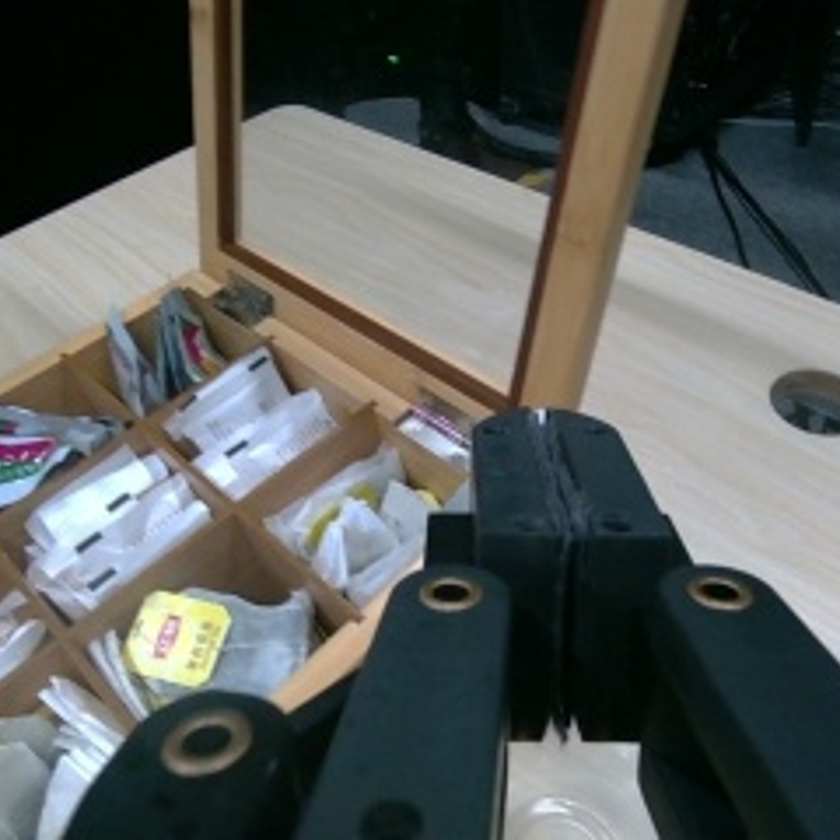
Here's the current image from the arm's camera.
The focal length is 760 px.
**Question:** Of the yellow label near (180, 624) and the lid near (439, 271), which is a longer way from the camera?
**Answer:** the lid

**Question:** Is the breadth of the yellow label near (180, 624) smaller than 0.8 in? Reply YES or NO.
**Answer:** NO

